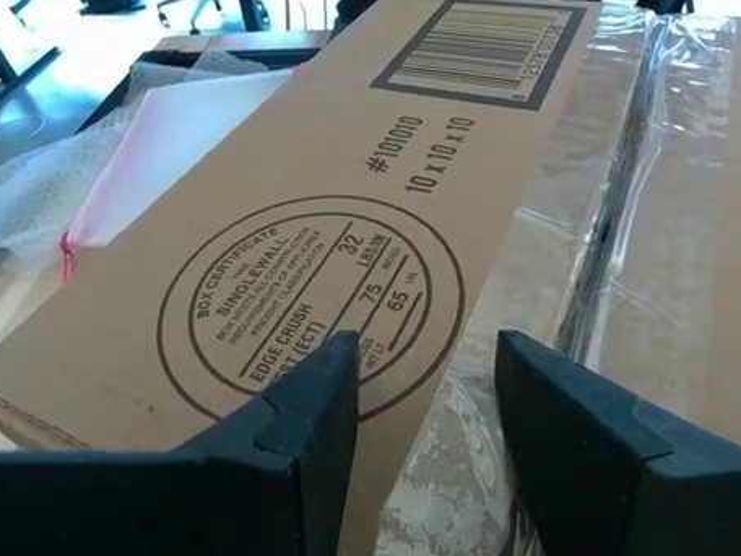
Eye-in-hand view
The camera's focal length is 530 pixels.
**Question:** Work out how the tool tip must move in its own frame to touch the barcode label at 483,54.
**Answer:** Right by 3.6 centimetres, then up by 6.5 centimetres, then forward by 13.7 centimetres.

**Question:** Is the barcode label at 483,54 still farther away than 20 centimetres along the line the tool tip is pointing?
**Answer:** No.

